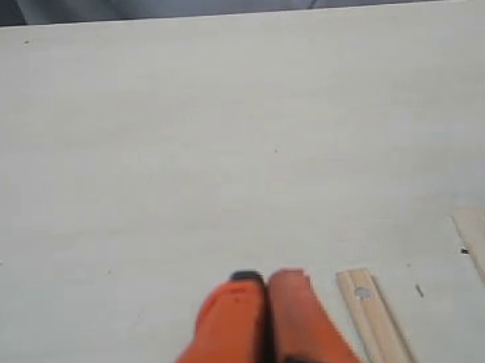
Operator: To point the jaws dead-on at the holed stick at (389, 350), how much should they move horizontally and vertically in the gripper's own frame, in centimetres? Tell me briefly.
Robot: Approximately 6.0 centimeters to the right and 13.2 centimeters down.
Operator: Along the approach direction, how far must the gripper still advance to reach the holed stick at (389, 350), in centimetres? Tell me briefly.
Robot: 16.0 centimeters ahead.
